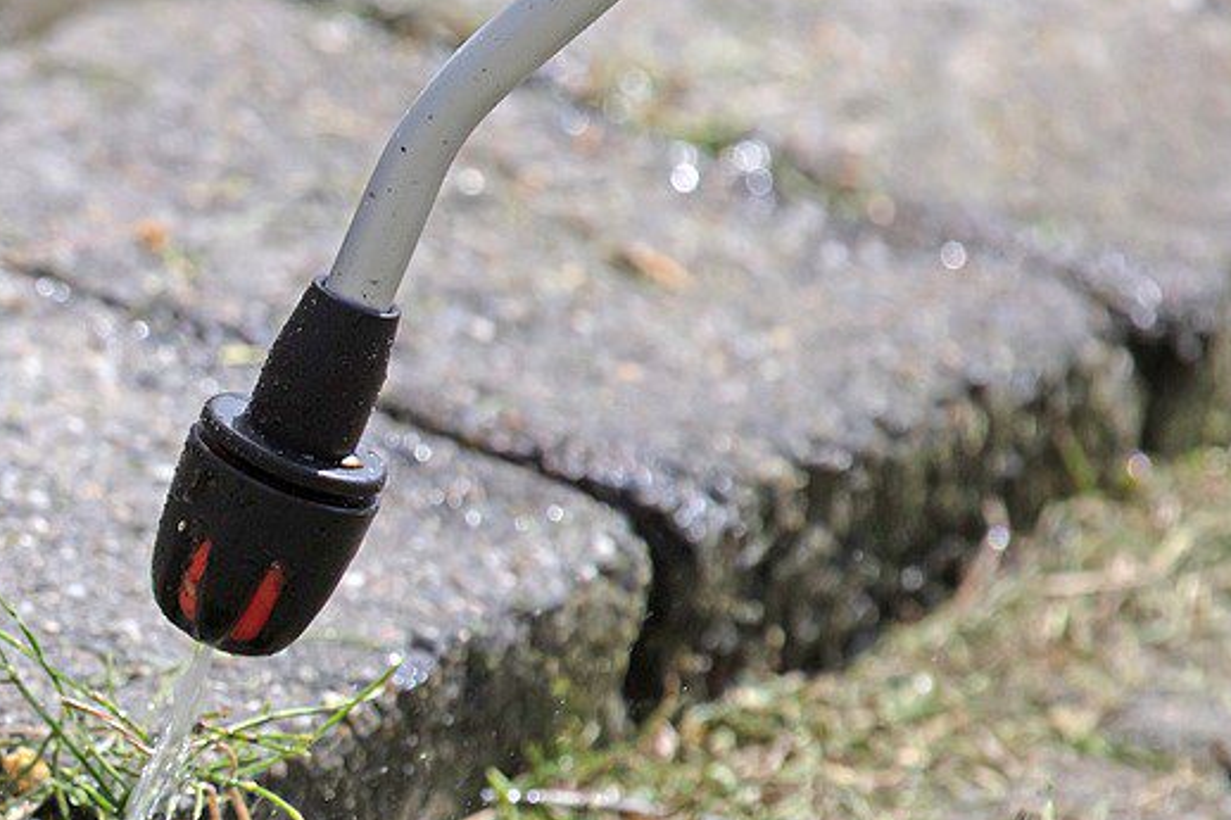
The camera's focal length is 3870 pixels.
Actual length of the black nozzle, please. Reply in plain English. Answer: It's 4.8 centimetres long.
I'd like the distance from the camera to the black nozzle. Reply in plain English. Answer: That's 50.2 centimetres.
